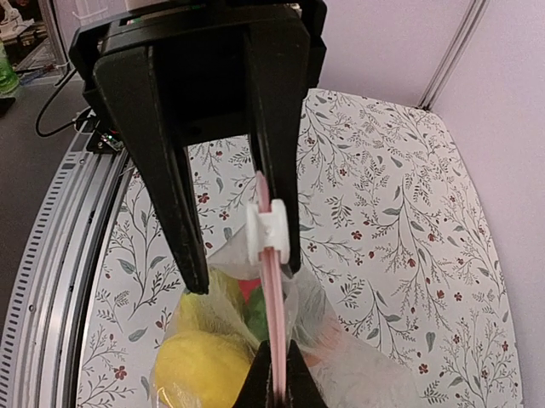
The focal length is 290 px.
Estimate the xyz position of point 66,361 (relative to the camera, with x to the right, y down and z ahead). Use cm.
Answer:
(-27.5, 21.3, 27.7)

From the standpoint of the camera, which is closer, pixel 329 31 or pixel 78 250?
pixel 78 250

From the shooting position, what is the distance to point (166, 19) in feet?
0.263

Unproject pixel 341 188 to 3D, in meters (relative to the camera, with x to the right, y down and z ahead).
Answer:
(0.117, -0.024, 0.496)

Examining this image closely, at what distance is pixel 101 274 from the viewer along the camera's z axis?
1.164 ft

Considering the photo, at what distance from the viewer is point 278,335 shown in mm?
81

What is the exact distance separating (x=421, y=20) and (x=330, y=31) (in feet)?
0.751

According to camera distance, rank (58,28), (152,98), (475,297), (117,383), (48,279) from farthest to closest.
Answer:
(58,28) > (475,297) > (48,279) > (117,383) > (152,98)

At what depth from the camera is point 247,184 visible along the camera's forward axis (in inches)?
18.63

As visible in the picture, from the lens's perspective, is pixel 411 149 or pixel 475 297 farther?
pixel 411 149

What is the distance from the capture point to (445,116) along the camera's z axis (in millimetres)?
666

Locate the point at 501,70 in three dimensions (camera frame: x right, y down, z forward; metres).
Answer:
(0.493, -0.286, 0.449)

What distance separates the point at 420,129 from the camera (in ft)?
2.086

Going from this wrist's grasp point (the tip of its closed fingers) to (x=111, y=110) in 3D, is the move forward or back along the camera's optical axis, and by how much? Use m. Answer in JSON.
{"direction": "back", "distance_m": 0.020}

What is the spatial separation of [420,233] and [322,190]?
0.630ft

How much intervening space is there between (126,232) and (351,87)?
64.6 cm

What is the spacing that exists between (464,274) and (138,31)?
551 millimetres

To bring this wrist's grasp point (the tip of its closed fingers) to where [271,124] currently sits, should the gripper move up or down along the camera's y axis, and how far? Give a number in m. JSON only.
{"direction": "up", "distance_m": 0.075}

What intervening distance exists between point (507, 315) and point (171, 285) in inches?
22.89

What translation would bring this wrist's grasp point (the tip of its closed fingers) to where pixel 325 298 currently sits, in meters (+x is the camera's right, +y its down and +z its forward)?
(0.070, 0.081, 0.287)

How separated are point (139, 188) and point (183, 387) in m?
0.367

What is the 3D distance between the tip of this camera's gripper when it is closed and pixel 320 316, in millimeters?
295

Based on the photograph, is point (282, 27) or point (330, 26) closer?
point (282, 27)

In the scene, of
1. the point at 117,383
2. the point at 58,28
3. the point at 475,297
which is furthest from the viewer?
the point at 58,28

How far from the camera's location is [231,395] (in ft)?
0.468

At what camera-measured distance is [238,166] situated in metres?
0.493

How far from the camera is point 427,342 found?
35.7 cm
